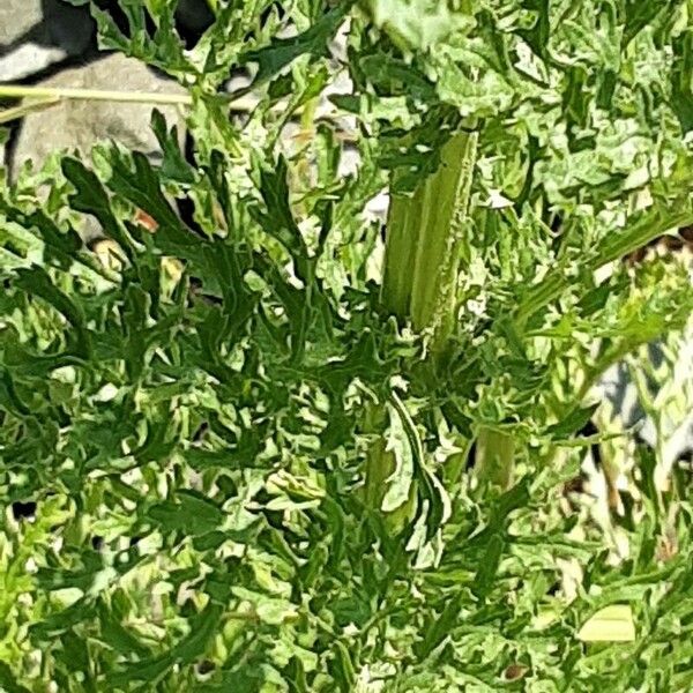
Given the spot at [476, 305] and the spot at [397, 112], the farther one from the lens is the spot at [476, 305].
The distance separating the spot at [397, 112] and the thick plant stem at [424, 263] is roughly 6.1cm.
From the viewpoint of this photo, the thick plant stem at [424, 263] is 55.5cm away.
The z-distance from the camera to the spot at [247, 455] is 55.6cm.
The spot at [256, 445] has a depth from the camera of 55.6cm.
